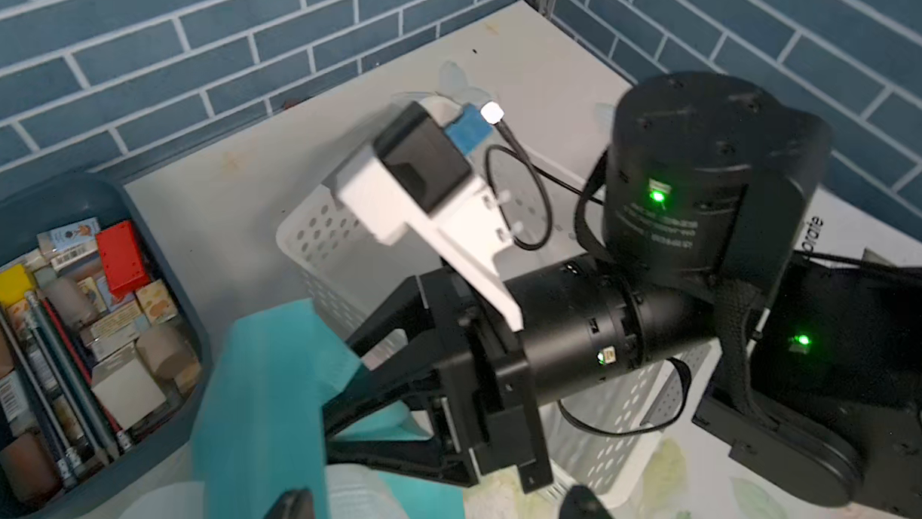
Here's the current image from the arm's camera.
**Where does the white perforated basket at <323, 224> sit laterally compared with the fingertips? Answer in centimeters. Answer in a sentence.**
For the fingers to line up with the white perforated basket at <323, 224>, the hand should shift 9.7 cm left.

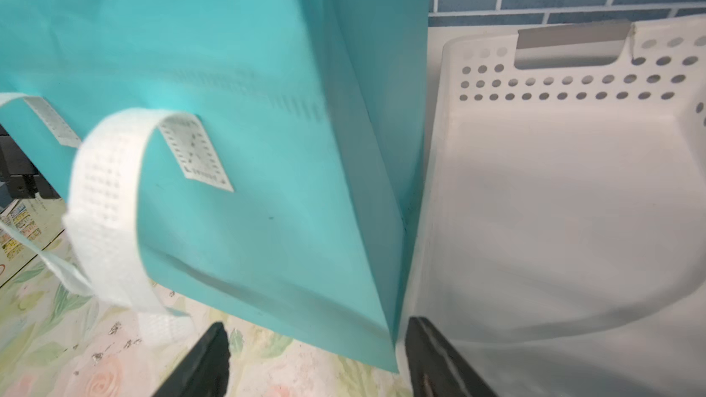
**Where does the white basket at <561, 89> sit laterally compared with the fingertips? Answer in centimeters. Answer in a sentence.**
For the fingers to line up with the white basket at <561, 89>, the hand should shift 24.6 cm right.

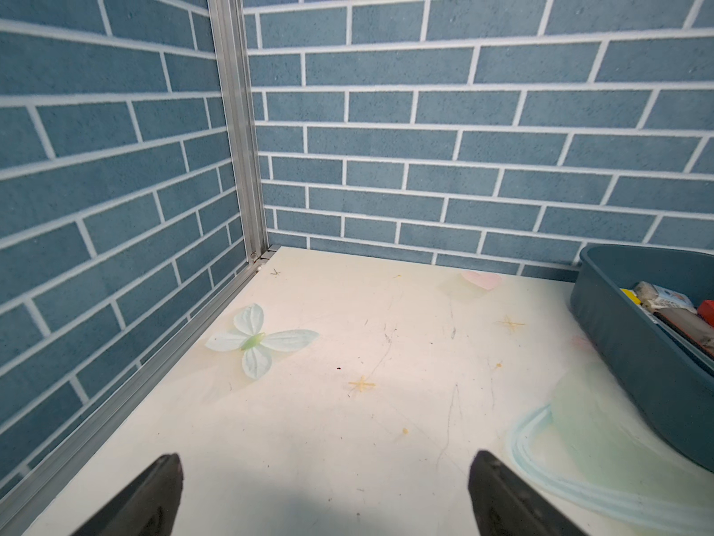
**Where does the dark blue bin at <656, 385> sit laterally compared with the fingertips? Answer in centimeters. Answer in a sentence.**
For the fingers to line up with the dark blue bin at <656, 385>, the hand should shift 25.4 cm right.

